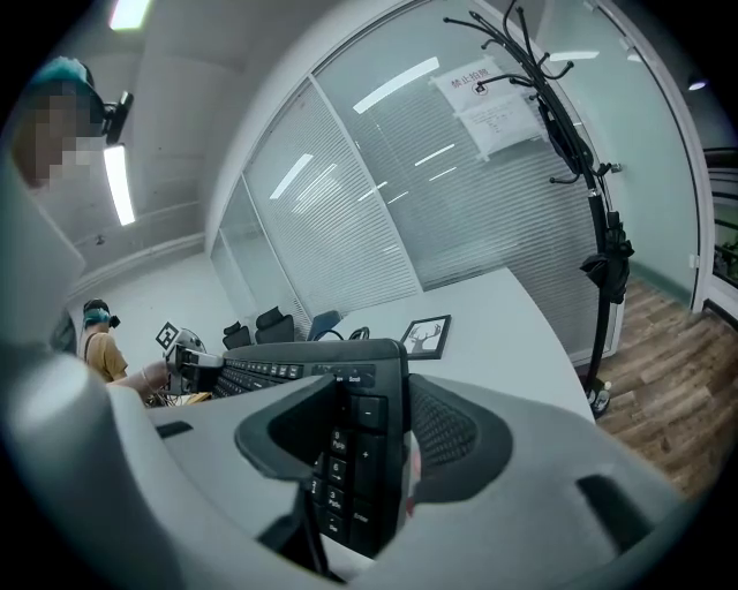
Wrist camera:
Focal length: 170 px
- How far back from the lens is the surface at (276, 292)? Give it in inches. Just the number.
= 67.1
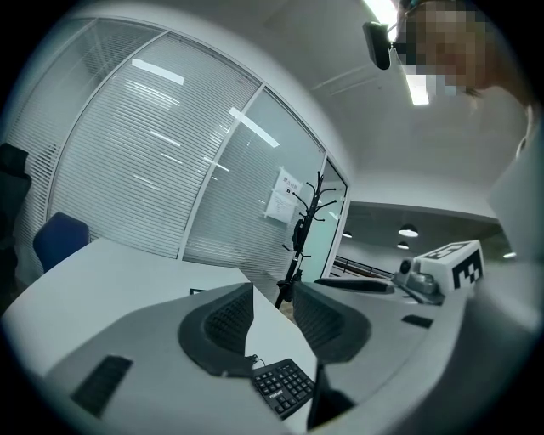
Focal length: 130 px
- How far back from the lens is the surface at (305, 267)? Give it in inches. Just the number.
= 71.0
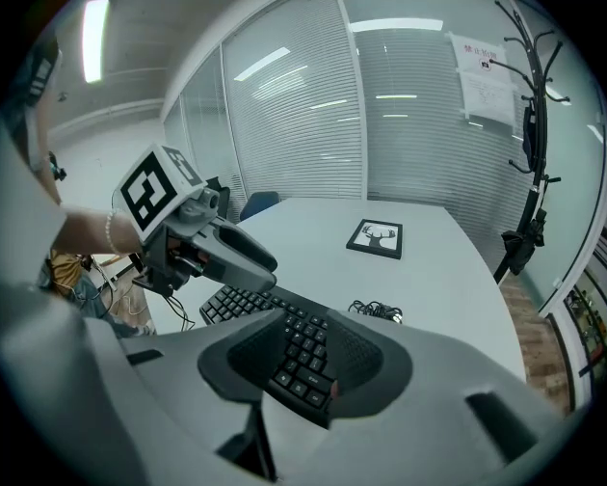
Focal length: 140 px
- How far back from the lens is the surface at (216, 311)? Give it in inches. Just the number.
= 9.6
